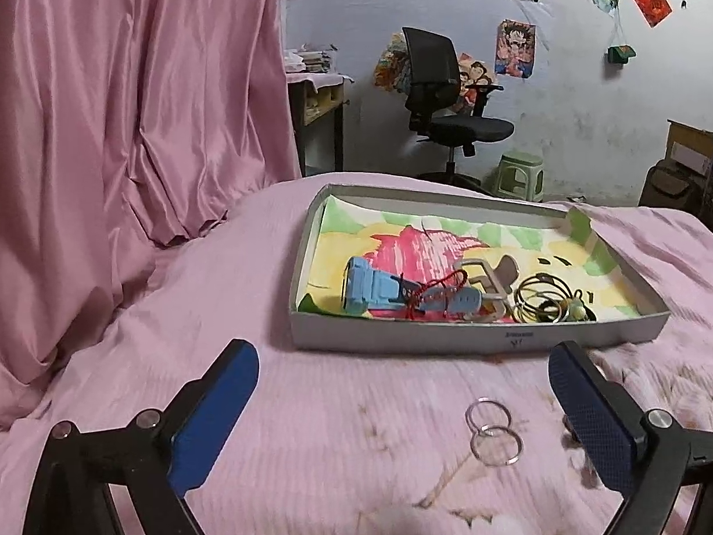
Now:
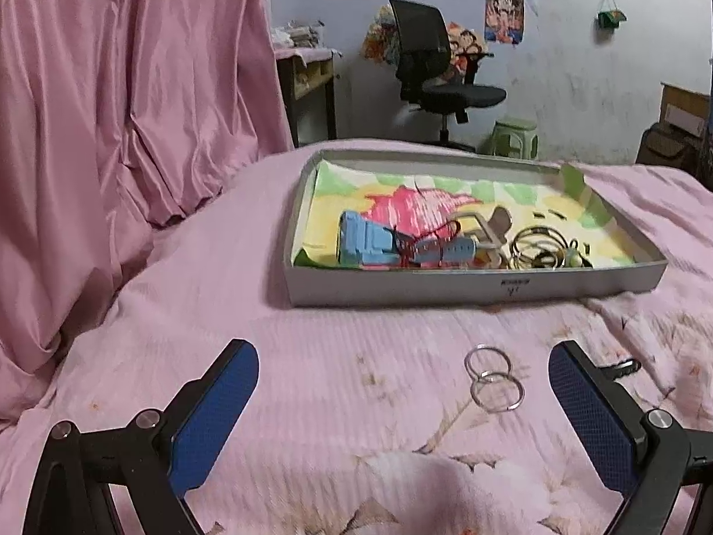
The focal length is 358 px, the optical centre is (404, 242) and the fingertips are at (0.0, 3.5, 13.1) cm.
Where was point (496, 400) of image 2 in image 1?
[495, 455]
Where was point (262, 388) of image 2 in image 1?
[263, 433]
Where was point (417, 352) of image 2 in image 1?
[419, 404]
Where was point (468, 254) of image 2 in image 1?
[474, 305]
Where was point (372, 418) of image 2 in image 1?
[373, 470]
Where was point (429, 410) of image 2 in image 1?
[429, 464]
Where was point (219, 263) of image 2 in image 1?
[221, 296]
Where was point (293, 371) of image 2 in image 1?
[295, 418]
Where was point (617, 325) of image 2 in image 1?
[617, 378]
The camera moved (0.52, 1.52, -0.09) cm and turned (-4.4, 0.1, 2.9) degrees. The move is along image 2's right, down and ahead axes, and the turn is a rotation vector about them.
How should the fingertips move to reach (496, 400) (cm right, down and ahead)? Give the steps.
Same point in image 1: (495, 455)
Lens distortion: too large to triangulate
Depth by eye ~ 18.0 cm
Right of the camera ~ 5.1 cm
Down from the camera ~ 8.8 cm
Offset = (right, down, depth) - fingertips = (5.1, 8.8, 18.0) - (0.0, 3.5, 13.1) = (5.1, 5.3, 4.9) cm
Between the fingers? no
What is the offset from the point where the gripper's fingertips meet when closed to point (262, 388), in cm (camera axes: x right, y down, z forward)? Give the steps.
Same point in image 1: (263, 433)
Lens distortion: too large to triangulate
Depth by eye ~ 16.8 cm
Right of the camera ~ -7.5 cm
Down from the camera ~ 7.8 cm
Offset = (right, down, depth) - fingertips = (-7.5, 7.8, 16.8) - (0.0, 3.5, 13.1) = (-7.5, 4.3, 3.7) cm
Between the fingers? no
